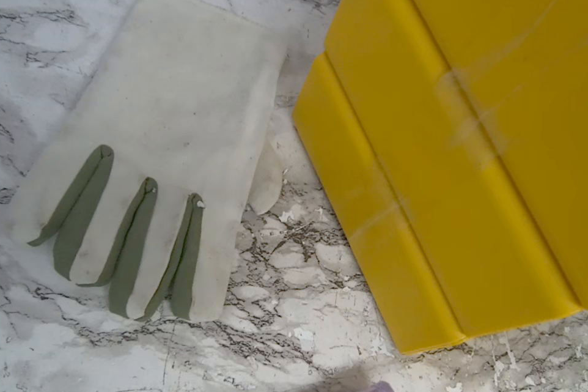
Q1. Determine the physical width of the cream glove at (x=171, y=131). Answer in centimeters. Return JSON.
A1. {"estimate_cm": 14.1}

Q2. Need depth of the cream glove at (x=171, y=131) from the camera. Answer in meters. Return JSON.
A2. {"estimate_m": 0.311}

